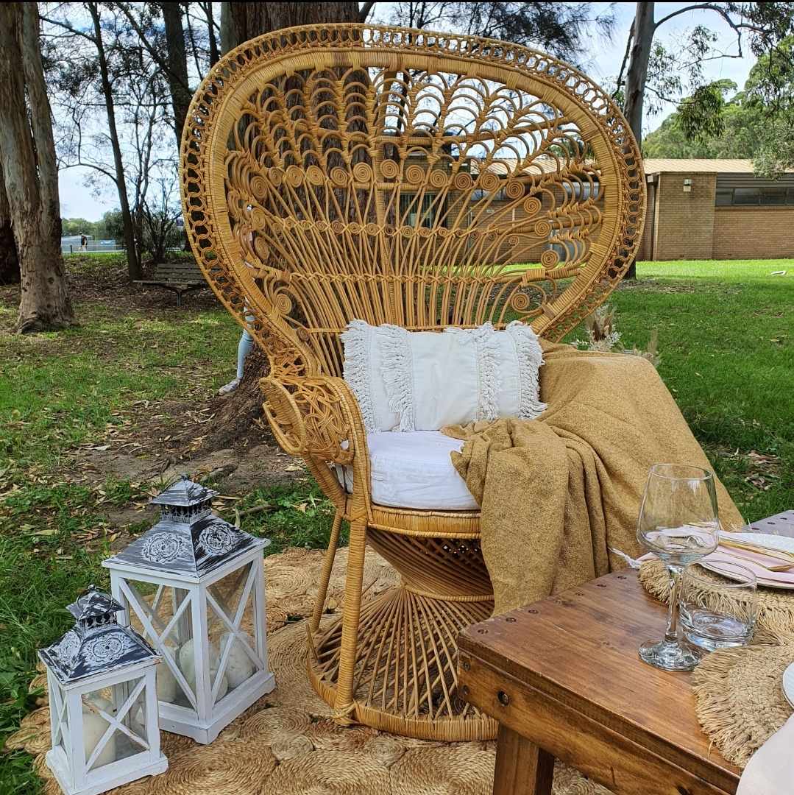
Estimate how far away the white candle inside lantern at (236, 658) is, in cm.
177.5
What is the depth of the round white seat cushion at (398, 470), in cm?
169.2
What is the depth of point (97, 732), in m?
1.468
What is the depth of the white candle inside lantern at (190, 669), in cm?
166.1
